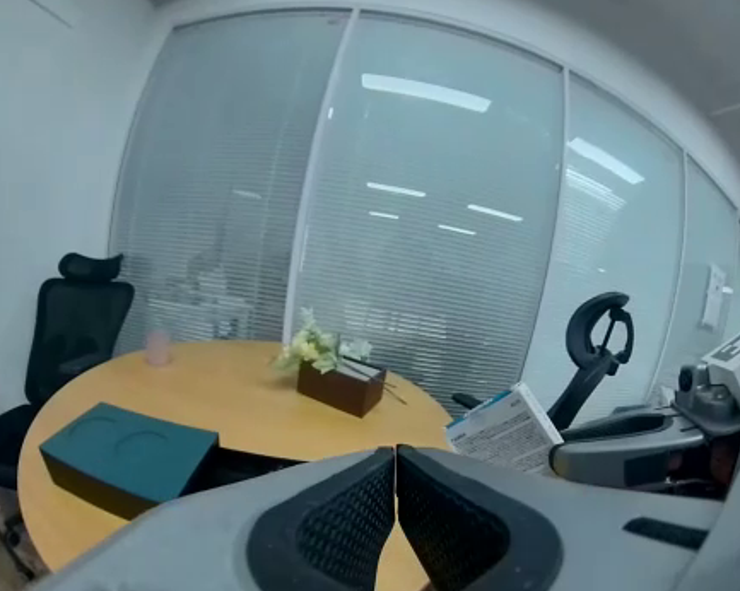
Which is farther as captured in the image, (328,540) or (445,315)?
(445,315)

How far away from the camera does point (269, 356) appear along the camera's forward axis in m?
0.856

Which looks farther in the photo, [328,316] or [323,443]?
[328,316]

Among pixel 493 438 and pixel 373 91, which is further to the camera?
pixel 373 91

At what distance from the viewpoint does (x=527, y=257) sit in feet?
3.364

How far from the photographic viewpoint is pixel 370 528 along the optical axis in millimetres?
74

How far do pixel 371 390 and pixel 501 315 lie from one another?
74.3cm

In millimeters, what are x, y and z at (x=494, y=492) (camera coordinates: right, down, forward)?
(36, 58, 58)

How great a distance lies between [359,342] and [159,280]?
1023 mm

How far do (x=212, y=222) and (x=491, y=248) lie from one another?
3.966 feet

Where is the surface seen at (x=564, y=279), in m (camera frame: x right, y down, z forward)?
(0.897, -0.091, 1.020)

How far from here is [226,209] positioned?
1035 mm

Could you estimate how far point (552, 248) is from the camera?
101.1cm

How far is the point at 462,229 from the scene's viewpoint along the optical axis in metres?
1.024

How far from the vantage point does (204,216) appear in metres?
1.038

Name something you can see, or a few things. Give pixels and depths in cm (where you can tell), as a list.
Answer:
- bandage box (515, 424): 16.0 cm
- lid (127, 450)

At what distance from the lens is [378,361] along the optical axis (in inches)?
42.13

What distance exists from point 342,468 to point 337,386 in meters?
0.539
